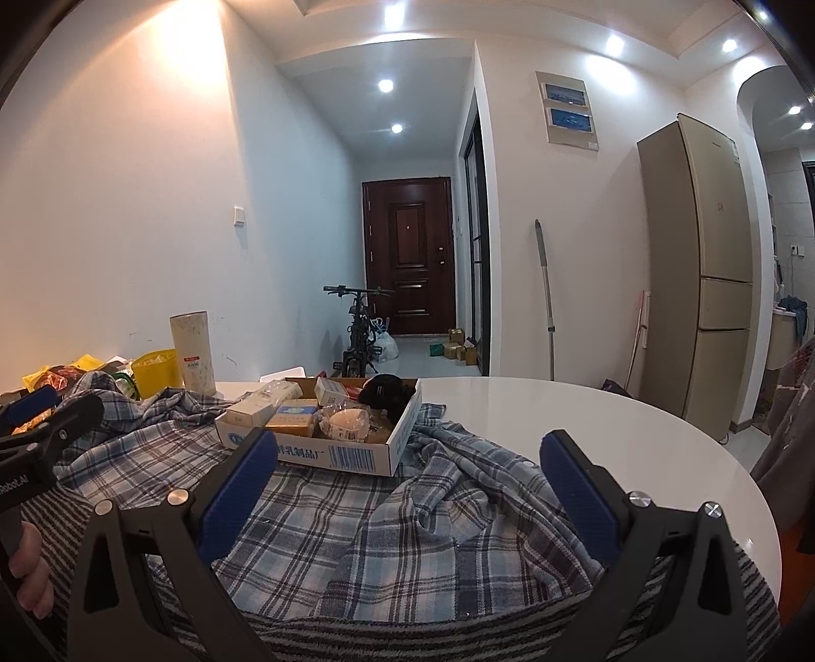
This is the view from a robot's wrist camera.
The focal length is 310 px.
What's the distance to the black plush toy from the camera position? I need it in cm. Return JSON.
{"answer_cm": 39.5}

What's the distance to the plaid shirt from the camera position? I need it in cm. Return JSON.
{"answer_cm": 21.4}

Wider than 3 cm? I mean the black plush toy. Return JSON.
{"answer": true}

